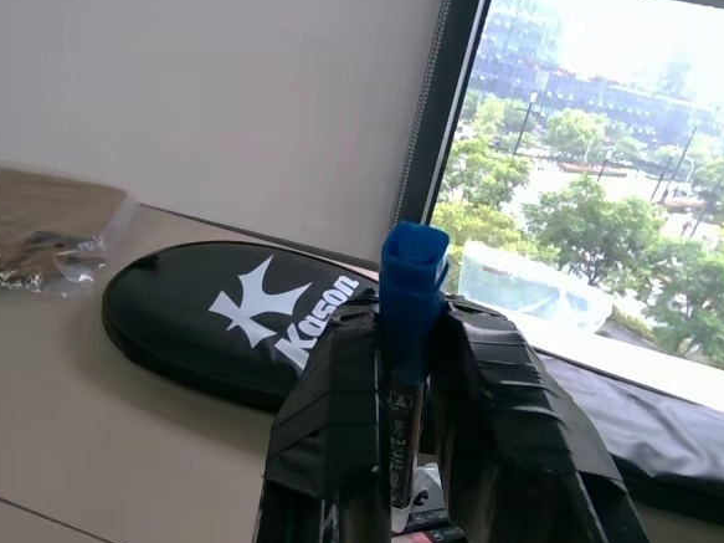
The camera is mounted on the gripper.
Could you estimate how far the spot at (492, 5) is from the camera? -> 61.5 cm
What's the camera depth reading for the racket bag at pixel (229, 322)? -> 34.0 cm
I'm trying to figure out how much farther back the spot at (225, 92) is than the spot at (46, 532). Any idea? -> 37.0 cm
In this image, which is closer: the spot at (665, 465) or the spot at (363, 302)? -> the spot at (363, 302)
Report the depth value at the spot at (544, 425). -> 6.1 cm
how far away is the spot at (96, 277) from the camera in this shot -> 41.7 cm
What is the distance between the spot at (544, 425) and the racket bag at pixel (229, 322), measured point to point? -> 30.3 cm
